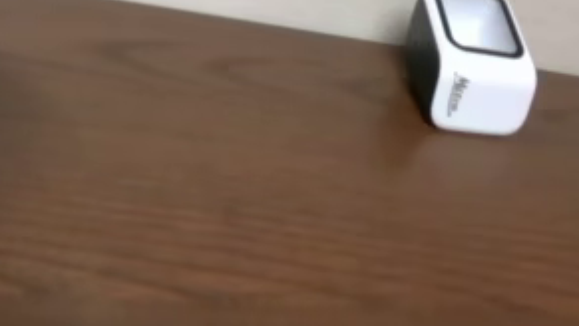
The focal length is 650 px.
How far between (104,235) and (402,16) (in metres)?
0.375

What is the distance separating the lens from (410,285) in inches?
14.14

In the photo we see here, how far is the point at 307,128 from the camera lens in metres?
0.470

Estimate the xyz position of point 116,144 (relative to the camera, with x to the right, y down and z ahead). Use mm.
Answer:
(-104, -12, 409)

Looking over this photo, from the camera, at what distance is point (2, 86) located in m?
0.433

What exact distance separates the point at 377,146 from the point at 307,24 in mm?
182

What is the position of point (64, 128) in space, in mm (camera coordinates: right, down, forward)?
(-136, -22, 411)

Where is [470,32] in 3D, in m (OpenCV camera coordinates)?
(0.145, -0.104, 0.500)

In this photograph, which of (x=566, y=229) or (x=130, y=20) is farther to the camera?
(x=130, y=20)

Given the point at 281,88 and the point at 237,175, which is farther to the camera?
the point at 281,88

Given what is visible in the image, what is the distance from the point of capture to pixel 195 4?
1.916ft

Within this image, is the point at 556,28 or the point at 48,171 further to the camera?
the point at 556,28

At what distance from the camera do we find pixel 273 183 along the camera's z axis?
409 mm

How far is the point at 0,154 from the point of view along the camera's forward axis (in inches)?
14.96

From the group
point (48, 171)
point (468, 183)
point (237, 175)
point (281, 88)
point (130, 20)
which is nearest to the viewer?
point (48, 171)

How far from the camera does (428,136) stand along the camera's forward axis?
1.629 feet

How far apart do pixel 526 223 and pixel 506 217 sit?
1.5 centimetres

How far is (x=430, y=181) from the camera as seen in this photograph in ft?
1.470

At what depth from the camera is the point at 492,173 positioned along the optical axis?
1.551 feet

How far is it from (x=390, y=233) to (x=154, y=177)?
145mm

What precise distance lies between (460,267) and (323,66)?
238mm

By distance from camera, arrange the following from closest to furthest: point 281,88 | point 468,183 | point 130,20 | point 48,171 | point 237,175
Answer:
1. point 48,171
2. point 237,175
3. point 468,183
4. point 281,88
5. point 130,20

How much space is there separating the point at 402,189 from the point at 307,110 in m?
0.104
